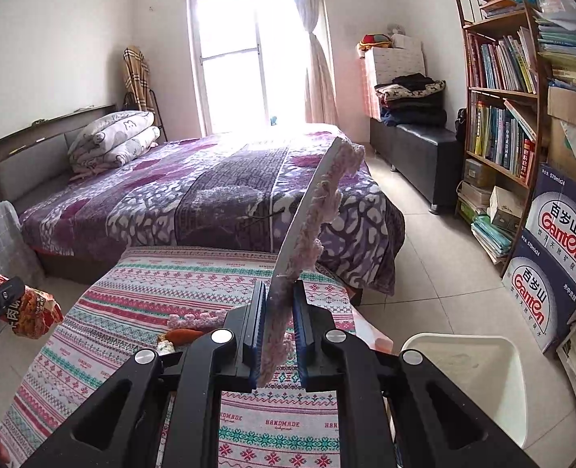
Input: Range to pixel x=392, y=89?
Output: 143 cm, roughly.
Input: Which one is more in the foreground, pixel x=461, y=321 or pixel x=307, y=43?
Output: Pixel x=461, y=321 is nearer.
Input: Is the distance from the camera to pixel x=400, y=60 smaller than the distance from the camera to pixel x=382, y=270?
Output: nope
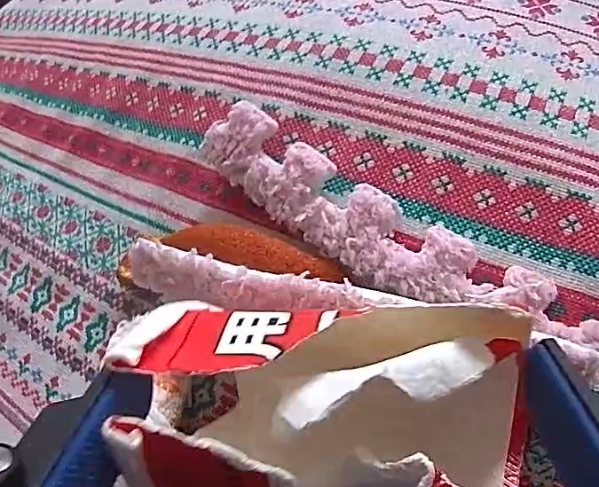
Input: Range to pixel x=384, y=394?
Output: 10 cm, roughly.
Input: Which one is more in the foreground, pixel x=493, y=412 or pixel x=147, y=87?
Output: Pixel x=493, y=412 is nearer.
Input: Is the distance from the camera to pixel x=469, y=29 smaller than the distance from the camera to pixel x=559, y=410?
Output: nope
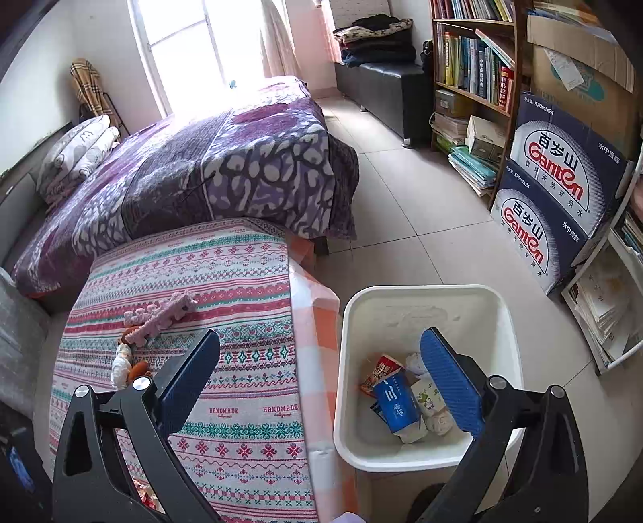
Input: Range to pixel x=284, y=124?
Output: 53 cm, roughly.
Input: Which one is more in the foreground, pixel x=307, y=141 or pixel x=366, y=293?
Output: Pixel x=366, y=293 is nearer.
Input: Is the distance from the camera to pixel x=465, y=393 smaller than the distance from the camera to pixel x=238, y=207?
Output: yep
